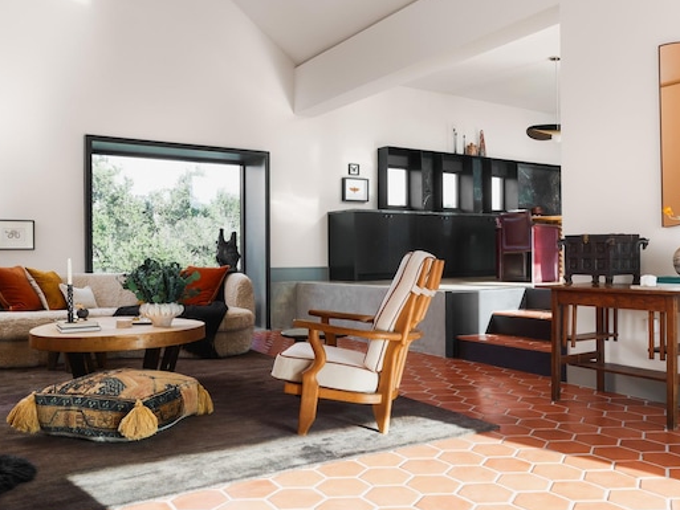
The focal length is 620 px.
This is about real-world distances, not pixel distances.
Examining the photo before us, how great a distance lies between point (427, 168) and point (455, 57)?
372 centimetres

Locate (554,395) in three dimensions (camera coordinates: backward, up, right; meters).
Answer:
(-4.30, -0.98, 1.50)

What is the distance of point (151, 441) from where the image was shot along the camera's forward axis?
3344mm

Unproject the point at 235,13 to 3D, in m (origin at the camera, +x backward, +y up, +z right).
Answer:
(-8.22, 3.20, -1.39)

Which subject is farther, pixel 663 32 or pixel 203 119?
pixel 203 119

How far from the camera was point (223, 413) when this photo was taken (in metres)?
3.96

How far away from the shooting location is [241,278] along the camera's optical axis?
6789 mm

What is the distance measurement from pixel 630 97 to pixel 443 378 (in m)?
2.58

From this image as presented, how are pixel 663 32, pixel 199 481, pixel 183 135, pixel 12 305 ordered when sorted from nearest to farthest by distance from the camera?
pixel 199 481 → pixel 663 32 → pixel 12 305 → pixel 183 135

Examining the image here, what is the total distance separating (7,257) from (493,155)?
25.1 ft

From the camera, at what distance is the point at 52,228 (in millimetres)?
7031

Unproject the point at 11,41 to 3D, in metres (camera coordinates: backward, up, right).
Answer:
(-6.81, 2.34, -3.60)

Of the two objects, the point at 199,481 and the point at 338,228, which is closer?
the point at 199,481

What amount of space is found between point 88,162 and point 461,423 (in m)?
5.45

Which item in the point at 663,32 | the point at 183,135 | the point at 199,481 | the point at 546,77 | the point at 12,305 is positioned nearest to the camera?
the point at 199,481

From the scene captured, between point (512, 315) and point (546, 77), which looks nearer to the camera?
point (512, 315)

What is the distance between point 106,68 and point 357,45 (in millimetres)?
2964

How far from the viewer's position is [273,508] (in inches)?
99.1

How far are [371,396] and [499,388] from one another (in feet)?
5.42

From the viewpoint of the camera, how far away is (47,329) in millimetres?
4436

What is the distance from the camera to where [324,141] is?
354 inches

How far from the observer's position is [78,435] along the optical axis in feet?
11.0

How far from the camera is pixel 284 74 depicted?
8.63 m
